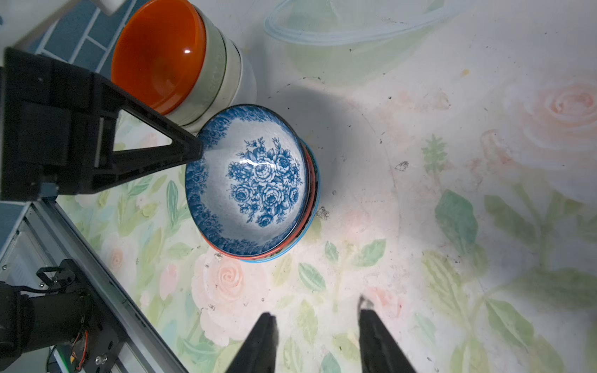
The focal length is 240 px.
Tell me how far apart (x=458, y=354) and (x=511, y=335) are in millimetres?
41

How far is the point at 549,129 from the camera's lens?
7.46 inches

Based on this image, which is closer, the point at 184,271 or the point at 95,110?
the point at 95,110

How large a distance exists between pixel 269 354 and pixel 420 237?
0.178m

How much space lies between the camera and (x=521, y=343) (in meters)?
0.170

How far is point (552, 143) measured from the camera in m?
0.187

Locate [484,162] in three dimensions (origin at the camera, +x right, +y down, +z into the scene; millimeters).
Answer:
(167, -20, 203)

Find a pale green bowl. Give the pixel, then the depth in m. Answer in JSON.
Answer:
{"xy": [214, 73], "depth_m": 0.232}

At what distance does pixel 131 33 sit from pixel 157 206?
0.698 ft

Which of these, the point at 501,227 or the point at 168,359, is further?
the point at 168,359

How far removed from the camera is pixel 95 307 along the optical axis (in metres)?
0.354

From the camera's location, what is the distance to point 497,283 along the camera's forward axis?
0.598 ft

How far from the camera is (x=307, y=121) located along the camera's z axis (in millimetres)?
289

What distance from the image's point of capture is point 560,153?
0.183 metres

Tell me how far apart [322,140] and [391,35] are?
0.454ft

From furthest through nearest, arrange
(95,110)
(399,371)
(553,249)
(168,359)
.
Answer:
(168,359) > (553,249) > (95,110) > (399,371)

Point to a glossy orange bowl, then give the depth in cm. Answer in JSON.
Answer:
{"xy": [156, 54], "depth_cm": 25.1}

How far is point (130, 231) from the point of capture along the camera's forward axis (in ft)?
1.237

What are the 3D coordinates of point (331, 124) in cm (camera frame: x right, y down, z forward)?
(4.0, -6.8, 27.5)

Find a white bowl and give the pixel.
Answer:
(248,83)
